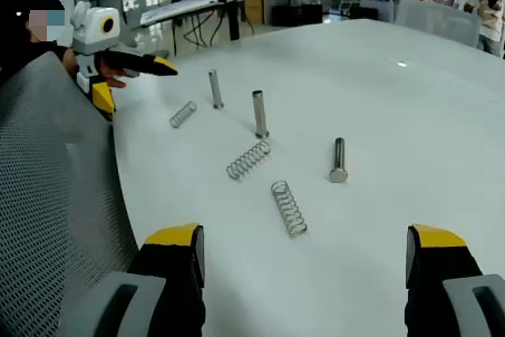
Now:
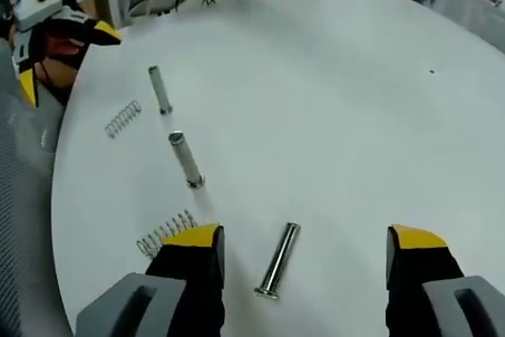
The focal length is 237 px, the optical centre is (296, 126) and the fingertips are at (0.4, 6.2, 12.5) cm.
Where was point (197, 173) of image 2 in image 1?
[264, 127]
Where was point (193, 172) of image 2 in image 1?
[262, 126]
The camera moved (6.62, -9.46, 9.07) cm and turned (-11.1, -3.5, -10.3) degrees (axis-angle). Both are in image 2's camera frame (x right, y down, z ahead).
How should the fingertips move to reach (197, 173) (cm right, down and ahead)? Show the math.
Same point in image 1: (264, 127)
Lens distortion: small
Without the rotation = (264, 127) rotated by (11.1, 3.5, 10.3) degrees = (283, 76)
Shift in y = 76 - 173 = -97 px
Pixels from centre = 76 - 126 = -50 px
Depth = (focal length * move down - pixels from centre * move ahead) / shift = (237 * (-9.46) - (-50) * 9.07) / (-97) = (-2242.02 - (-453.5)) / (-97) = -1788.52 / (-97) = 18.4 cm
Right of the camera ~ -8.3 cm
Down from the camera ~ 3.9 cm
Offset = (right, down, depth) - fingertips = (-8.3, 3.9, 18.4) - (0.4, 6.2, 12.5) = (-8.7, -2.3, 5.9) cm
Between the fingers? no
